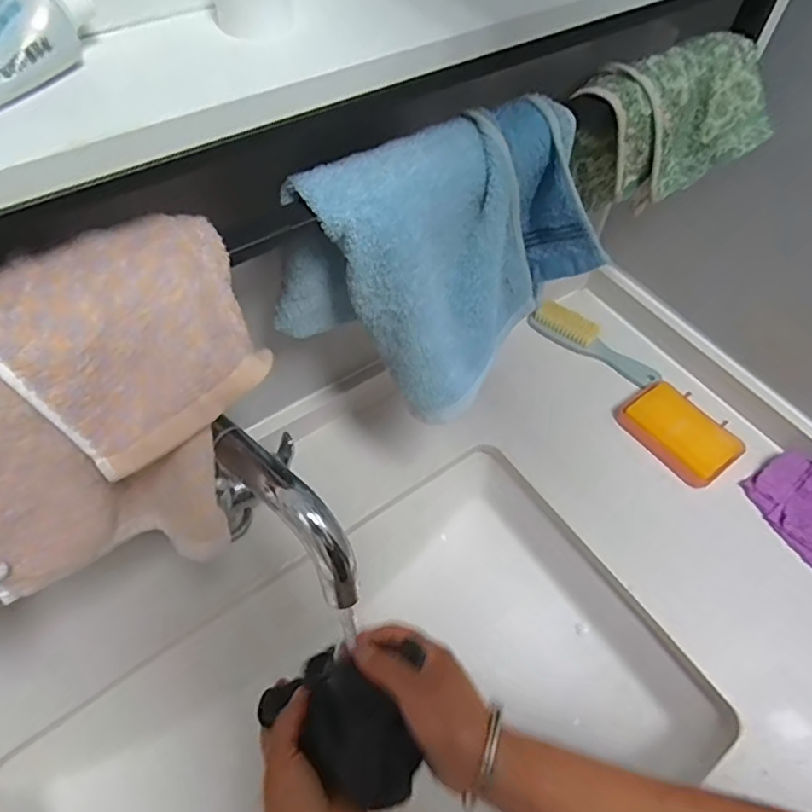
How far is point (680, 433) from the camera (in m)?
0.616
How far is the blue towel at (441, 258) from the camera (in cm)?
38.9
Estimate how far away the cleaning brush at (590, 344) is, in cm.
69.8
